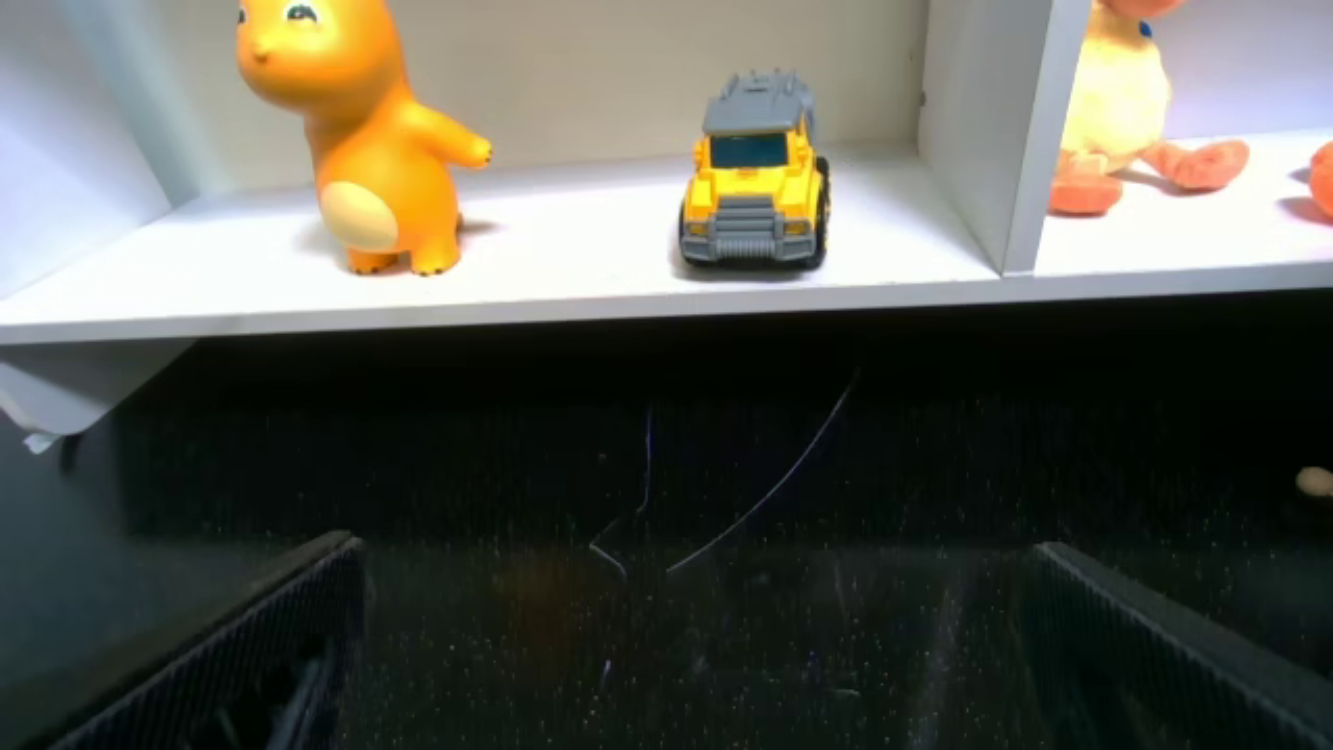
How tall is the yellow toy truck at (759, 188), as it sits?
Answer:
It stands 69 mm high.
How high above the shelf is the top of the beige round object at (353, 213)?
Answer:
Its top is 49 mm up.
